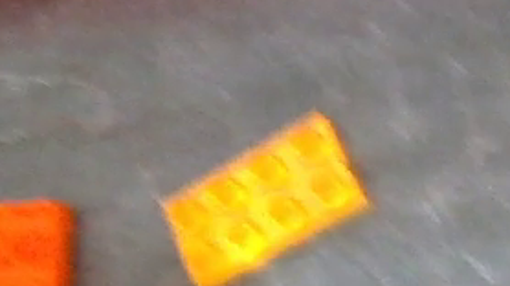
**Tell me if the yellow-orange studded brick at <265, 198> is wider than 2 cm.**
yes

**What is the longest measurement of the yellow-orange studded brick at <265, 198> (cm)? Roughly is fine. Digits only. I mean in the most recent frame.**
7

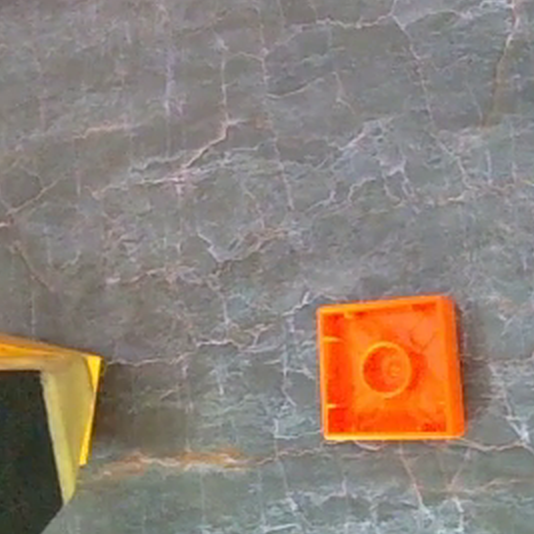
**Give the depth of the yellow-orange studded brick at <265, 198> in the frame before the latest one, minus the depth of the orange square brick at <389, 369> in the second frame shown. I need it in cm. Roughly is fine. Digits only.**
4

